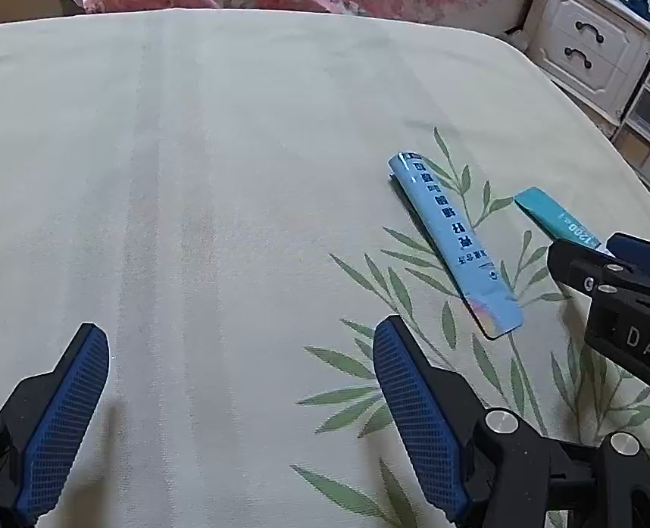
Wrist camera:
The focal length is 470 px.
The distance between the lens and the surface at 154,257 is 0.155 m.
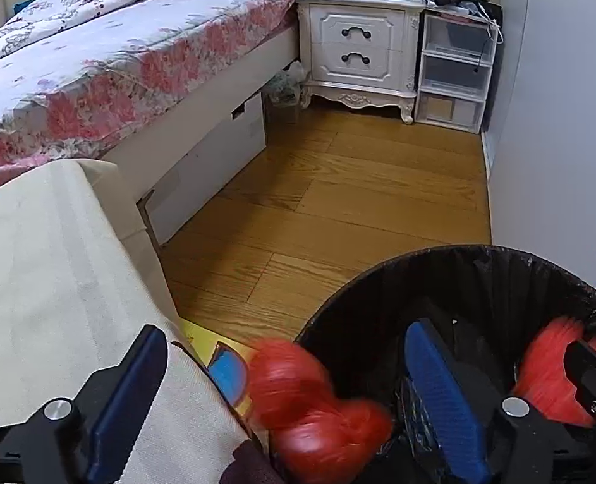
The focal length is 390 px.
The distance between the lens and the surface at 272,0 is 1.240 m.
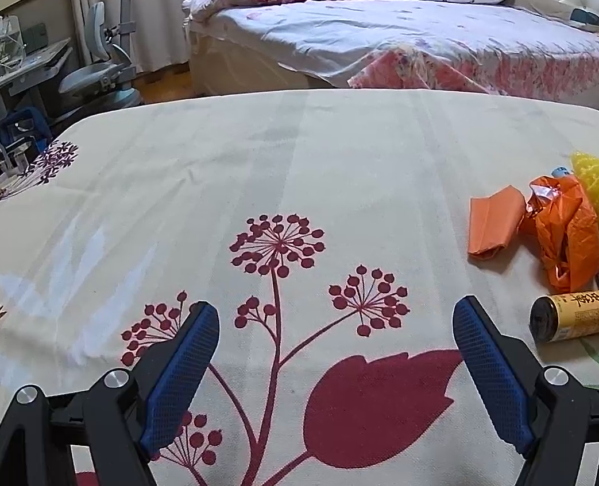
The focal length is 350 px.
The distance between the lens and the surface at 309,338 is 0.165 m.
